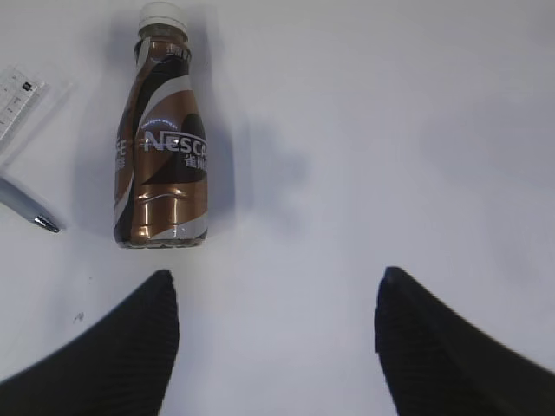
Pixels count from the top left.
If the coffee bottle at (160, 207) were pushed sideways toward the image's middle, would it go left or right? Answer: Right.
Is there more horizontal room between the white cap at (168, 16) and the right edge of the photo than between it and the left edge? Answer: Yes.
